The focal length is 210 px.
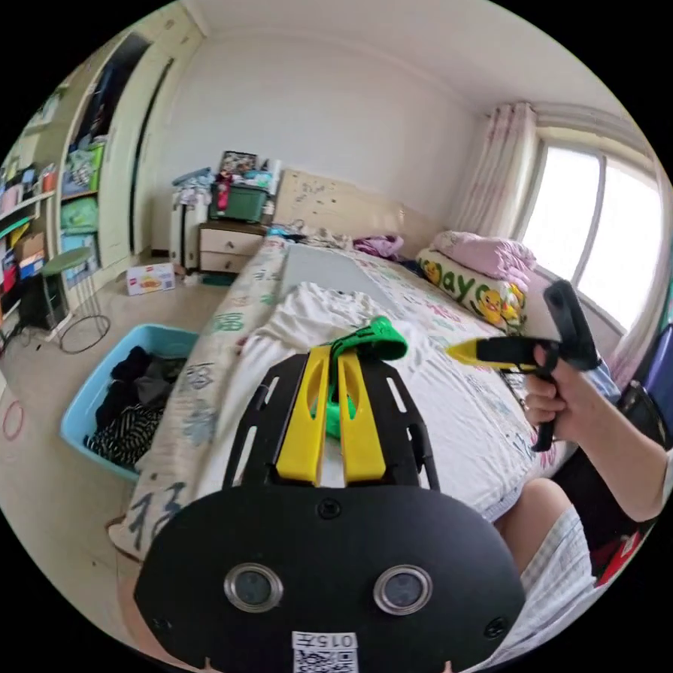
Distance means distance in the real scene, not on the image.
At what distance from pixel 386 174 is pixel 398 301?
2.439 m

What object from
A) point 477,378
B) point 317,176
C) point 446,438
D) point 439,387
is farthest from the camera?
point 317,176

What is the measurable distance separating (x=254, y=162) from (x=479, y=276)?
2.946 meters

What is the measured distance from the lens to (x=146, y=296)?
1.585m

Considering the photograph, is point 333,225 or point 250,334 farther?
point 333,225

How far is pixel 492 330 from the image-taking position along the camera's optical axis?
1.527 metres

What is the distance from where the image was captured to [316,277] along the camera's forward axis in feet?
3.814

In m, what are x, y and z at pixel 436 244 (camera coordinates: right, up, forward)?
(1.198, 1.112, 2.238)

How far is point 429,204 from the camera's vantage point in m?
2.792

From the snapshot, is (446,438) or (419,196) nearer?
(446,438)

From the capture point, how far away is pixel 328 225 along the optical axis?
2.619m

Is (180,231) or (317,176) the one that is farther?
(317,176)

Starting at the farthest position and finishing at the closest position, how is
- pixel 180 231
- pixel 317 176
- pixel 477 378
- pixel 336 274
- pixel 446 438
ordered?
pixel 317 176
pixel 180 231
pixel 336 274
pixel 477 378
pixel 446 438

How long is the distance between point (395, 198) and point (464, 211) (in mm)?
1055

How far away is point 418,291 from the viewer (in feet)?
5.548

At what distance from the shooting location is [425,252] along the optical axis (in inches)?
94.04

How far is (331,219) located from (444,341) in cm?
236.8

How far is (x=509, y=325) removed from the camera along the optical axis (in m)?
1.679

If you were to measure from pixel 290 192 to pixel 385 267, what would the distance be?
1584 mm

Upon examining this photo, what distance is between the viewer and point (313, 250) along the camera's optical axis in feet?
6.092

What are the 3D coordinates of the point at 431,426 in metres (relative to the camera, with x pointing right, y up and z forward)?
(0.215, -0.202, 0.423)

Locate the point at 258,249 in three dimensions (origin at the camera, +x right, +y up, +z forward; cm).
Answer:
(-82.8, 93.2, 205.3)

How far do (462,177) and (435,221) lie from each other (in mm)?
1003
